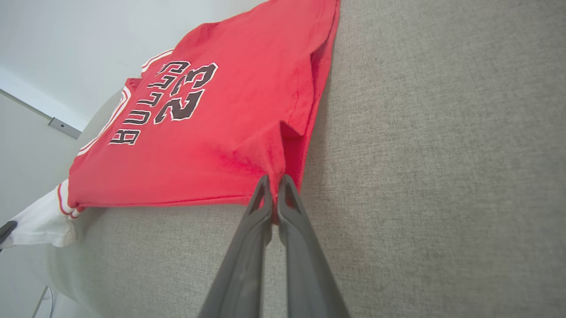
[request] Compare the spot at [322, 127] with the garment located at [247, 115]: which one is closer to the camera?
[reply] the spot at [322, 127]
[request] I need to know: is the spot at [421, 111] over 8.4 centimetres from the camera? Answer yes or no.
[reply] yes
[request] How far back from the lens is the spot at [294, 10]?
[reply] 24.3 centimetres
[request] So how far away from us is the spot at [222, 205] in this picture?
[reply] 16.5 centimetres
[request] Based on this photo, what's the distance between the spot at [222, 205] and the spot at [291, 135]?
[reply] 7.4 centimetres
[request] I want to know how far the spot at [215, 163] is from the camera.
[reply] 17.8 centimetres
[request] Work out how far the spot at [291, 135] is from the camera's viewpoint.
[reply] 14.7 centimetres
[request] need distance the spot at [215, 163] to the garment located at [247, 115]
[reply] 5.0 centimetres
